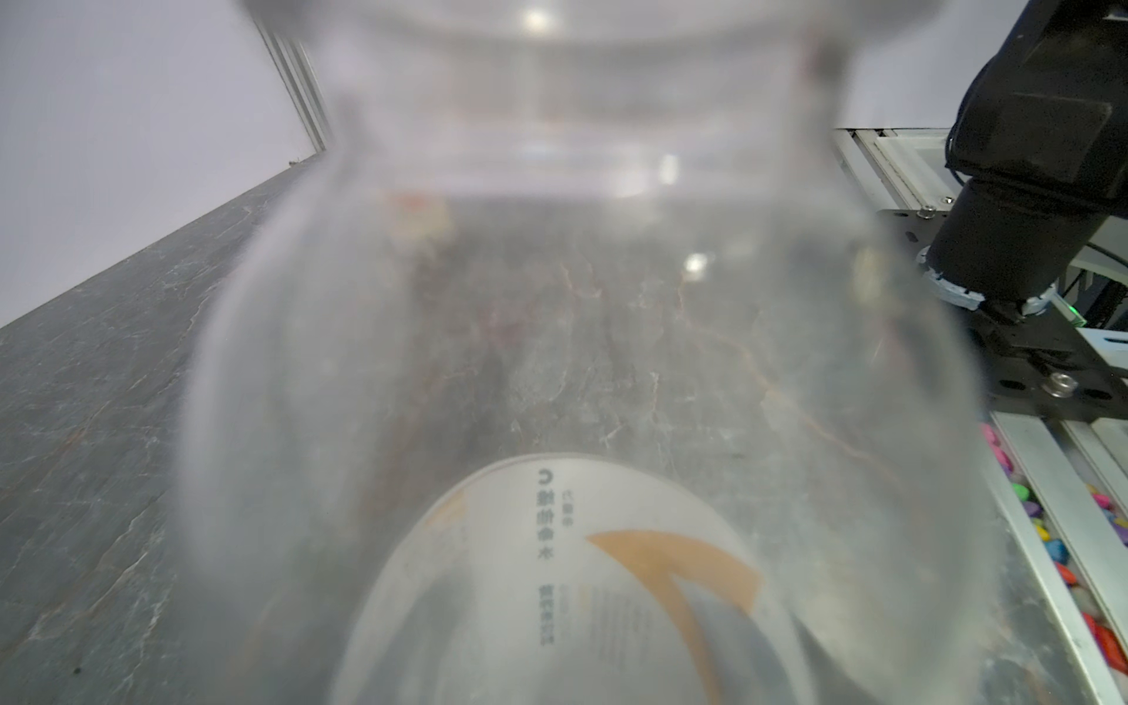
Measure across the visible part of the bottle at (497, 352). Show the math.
True size ≈ 50.5 cm
Endpoints: (198, 352), (965, 352)
Size in the image = 965 − 198 = 767 px
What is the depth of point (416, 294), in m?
0.321
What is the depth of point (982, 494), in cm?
17.6
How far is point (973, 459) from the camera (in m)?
0.187
